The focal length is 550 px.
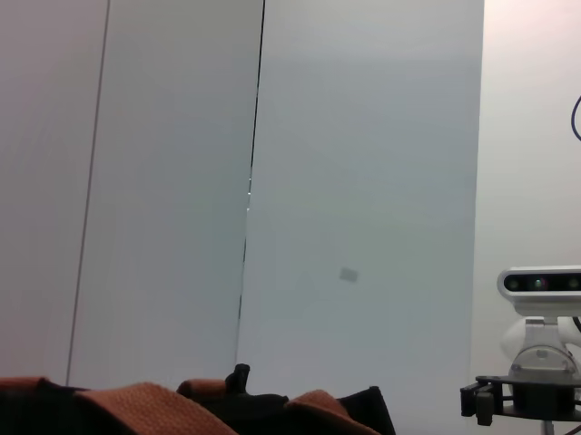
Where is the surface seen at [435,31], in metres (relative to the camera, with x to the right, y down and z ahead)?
(0.265, -0.332, 0.979)

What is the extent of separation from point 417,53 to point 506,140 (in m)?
0.62

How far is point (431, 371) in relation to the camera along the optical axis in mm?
912

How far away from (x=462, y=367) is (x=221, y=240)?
44.5cm

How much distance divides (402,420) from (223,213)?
0.45 meters

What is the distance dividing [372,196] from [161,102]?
0.41 m

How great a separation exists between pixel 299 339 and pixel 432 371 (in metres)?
0.23

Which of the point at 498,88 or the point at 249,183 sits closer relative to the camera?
the point at 249,183

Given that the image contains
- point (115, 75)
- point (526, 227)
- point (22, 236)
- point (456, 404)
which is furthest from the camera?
point (526, 227)

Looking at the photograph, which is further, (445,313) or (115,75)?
(445,313)

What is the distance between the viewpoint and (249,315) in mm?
992

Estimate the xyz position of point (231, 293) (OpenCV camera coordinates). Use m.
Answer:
(-0.092, 0.129, 0.972)

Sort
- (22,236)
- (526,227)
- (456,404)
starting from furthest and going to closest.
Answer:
(526,227) > (456,404) > (22,236)

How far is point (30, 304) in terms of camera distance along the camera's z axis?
0.57m

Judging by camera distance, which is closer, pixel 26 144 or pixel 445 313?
pixel 26 144

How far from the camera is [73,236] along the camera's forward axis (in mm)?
619

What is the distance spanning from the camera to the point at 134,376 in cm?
73.0

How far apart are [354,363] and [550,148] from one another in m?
0.88

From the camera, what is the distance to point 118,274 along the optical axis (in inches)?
27.15

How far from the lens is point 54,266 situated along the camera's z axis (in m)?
0.60

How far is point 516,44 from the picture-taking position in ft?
4.92

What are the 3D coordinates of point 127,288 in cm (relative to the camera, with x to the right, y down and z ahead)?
(-19.9, 8.8, 70.6)

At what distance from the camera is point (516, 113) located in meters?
1.48
